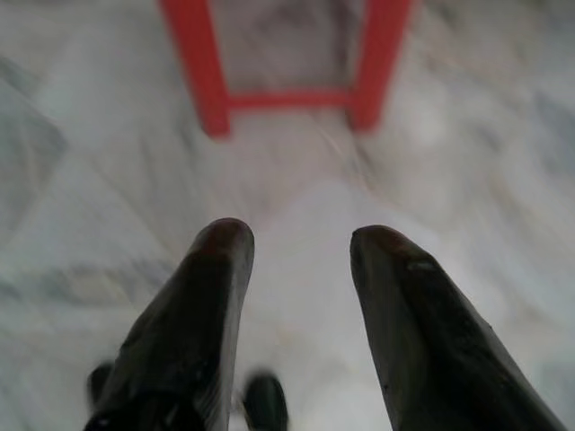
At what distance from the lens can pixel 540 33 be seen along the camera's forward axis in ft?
2.618

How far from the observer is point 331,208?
2.187 ft

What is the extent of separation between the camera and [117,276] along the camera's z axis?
66.5 cm

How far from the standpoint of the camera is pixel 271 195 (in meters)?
0.675

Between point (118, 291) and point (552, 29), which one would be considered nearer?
point (118, 291)

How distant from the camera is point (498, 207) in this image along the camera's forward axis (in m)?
0.673

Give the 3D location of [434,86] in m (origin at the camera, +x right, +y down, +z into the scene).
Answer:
(0.309, -0.265, 0.754)

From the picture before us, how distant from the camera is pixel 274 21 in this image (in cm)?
81.2

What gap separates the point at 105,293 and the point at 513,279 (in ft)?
2.413

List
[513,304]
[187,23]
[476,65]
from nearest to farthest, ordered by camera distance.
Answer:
[187,23] → [513,304] → [476,65]

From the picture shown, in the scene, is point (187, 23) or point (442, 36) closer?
point (187, 23)

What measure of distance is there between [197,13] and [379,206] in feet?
1.432

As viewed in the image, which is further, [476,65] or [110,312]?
[476,65]

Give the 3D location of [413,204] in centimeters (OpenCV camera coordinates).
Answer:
(23.4, -1.7, 66.7)

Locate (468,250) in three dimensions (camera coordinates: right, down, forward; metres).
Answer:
(0.329, 0.067, 0.653)

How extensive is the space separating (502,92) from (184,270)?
2.922 ft

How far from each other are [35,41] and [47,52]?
38 mm

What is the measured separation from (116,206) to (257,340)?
36.3 centimetres

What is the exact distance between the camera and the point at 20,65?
0.811m

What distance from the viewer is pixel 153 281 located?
26.03 inches

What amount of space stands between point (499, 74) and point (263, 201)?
58.5 centimetres

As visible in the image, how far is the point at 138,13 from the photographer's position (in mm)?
819

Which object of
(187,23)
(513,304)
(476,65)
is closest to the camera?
(187,23)
